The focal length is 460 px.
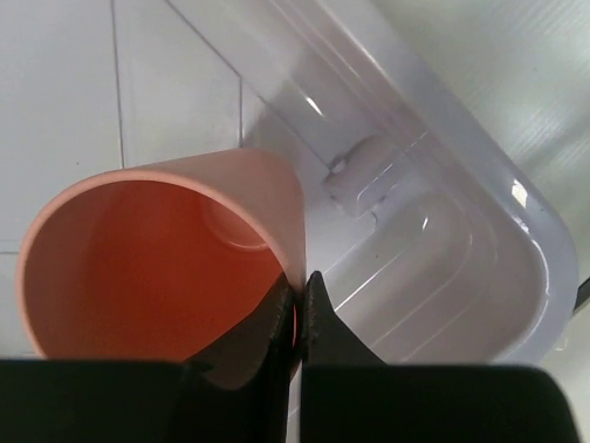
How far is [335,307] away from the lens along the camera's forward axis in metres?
0.306

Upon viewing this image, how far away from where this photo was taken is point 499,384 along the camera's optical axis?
3.2cm

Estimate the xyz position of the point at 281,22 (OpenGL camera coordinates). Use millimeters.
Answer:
(-7, 115, -268)

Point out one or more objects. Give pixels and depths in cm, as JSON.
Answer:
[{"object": "plastic bin", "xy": [461, 233], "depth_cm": 26.2}, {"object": "salmon-pink cup", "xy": [156, 264], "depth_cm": 20.4}]

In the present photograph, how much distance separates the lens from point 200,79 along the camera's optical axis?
283mm

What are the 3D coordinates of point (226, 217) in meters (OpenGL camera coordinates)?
(-0.036, 0.002, -0.251)

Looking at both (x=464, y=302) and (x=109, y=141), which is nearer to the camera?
(x=464, y=302)

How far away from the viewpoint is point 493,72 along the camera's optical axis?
265 millimetres

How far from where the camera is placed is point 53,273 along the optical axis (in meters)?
0.149

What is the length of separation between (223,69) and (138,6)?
61 mm

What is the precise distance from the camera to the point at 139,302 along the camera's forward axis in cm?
18.6

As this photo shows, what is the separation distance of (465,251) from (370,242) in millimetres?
62

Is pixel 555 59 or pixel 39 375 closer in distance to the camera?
pixel 39 375

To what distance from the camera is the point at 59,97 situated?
0.295 m

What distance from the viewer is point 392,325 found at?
271 mm

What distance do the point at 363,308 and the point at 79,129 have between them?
215 mm

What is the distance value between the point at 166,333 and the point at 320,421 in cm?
16.4

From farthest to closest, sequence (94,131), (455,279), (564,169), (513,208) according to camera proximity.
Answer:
1. (94,131)
2. (564,169)
3. (455,279)
4. (513,208)
